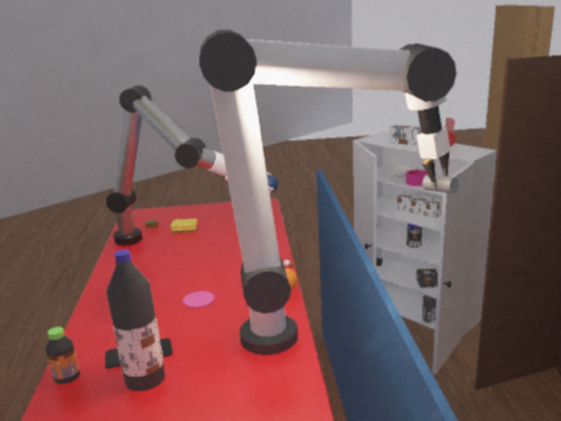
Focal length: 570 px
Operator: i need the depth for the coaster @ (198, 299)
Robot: 5.2ft.
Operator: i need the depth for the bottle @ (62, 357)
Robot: 4.1ft.
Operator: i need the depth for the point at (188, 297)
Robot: 5.3ft.
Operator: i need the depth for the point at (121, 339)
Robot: 3.9ft.
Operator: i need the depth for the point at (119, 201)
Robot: 6.3ft.
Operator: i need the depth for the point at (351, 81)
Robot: 3.8ft.
